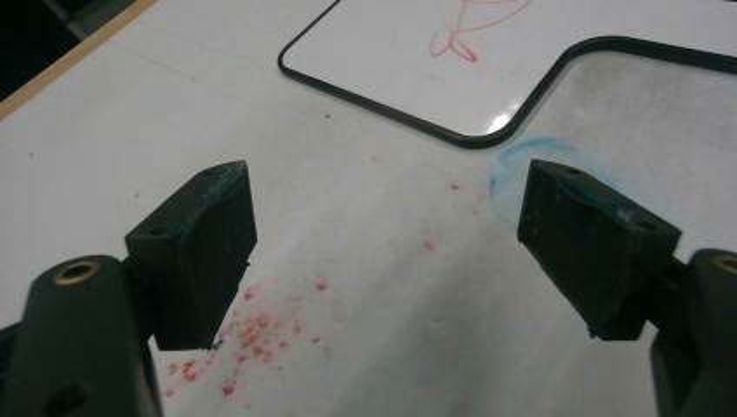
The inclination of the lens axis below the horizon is 55°.
